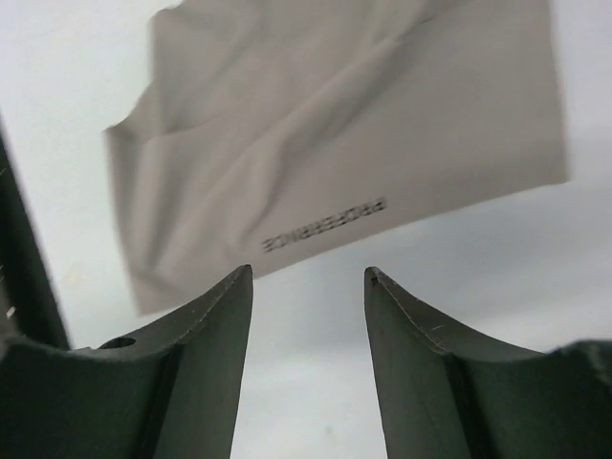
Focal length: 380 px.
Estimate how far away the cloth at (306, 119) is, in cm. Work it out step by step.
Real span ~ 27.7 cm
Edges: (111, 171), (553, 55)
Span in the image = sqrt((553 - 111)**2 + (171 - 55)**2) = 457 px
Depth = focal length * real span / span in the image = 380 * 27.7 / 457 = 23.0 cm
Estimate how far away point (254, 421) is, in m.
0.252
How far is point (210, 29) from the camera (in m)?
0.228
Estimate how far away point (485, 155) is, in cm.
21.7
